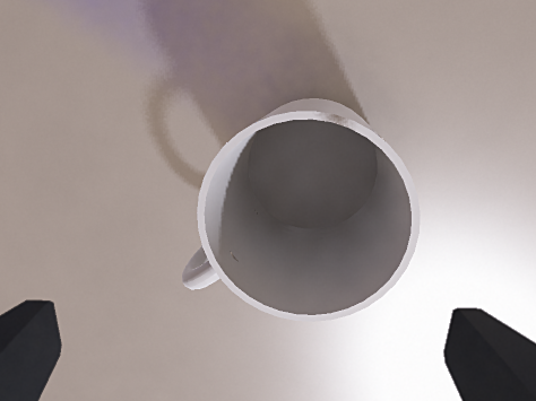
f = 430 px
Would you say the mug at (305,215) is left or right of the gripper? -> right
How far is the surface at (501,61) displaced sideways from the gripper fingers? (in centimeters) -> right 13.8 centimeters
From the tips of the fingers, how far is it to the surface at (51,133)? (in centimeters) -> approximately 24.2 centimeters
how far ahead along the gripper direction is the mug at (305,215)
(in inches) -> approximately 6.3 inches
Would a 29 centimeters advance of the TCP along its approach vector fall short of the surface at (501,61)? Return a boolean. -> false
